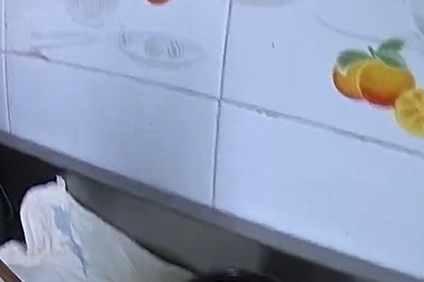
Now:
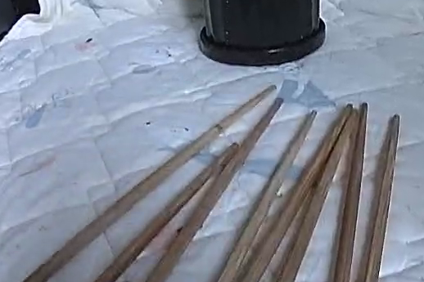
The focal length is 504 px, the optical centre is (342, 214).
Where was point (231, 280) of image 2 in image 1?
out of view
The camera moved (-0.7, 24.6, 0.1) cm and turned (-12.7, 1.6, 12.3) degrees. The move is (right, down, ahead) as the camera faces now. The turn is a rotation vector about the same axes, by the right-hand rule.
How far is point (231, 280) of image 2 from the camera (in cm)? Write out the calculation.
Match in image 1: out of view, so can't triangulate
Estimated depth ≈ 21.8 cm
